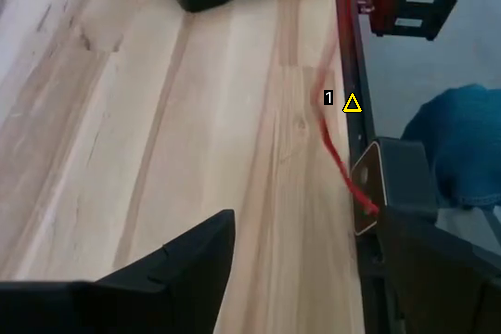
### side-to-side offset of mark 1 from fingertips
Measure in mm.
43 right

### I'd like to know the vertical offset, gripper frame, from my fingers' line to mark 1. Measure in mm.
25 up

